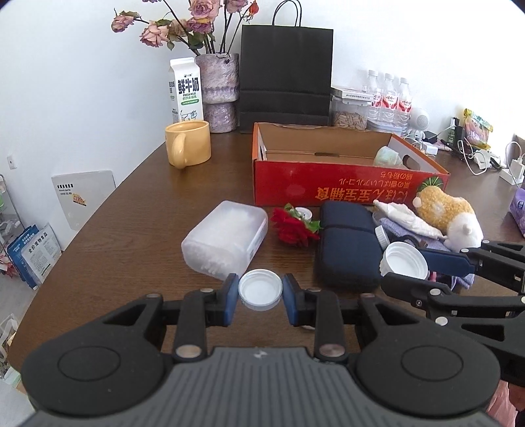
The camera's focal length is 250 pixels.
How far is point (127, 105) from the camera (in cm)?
72.6
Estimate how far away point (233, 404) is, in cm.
4.1
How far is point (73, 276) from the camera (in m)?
0.229
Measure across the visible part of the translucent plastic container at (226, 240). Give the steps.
Real size ≈ 9.1 cm
Edge pixels: (204, 274), (243, 203)
Size in the image = √((243 - 204)² + (274 - 203)²) = 81 px
